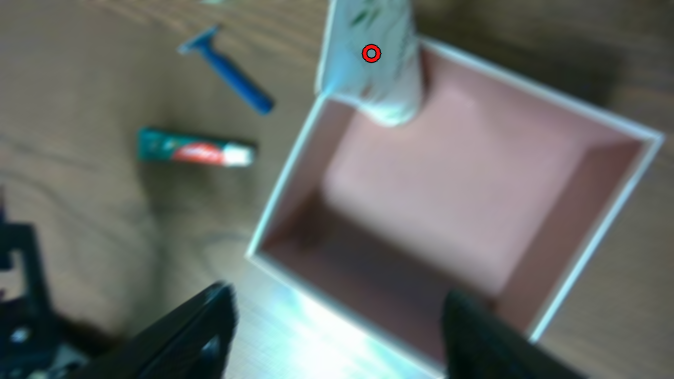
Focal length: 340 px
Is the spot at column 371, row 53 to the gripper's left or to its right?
right
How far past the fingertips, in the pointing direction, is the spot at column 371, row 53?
7.7 cm
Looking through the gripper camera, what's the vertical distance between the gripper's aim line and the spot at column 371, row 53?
6.3 cm up
